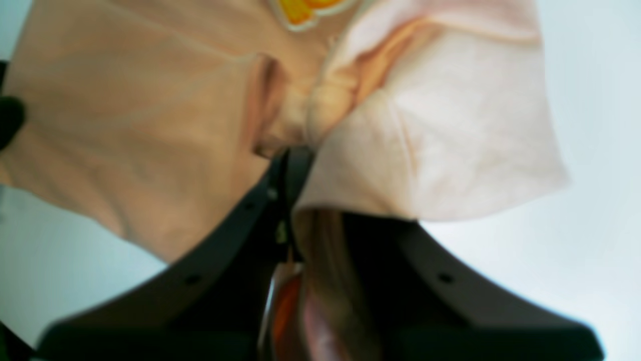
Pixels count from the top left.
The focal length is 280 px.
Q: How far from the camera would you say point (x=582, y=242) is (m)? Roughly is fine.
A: Approximately 0.17 meters
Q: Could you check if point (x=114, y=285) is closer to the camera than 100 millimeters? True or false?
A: False
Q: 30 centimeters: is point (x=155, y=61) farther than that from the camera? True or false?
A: False
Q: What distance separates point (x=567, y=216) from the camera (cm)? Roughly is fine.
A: Approximately 17 centimeters
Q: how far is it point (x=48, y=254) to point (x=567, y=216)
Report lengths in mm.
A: Approximately 381 millimeters
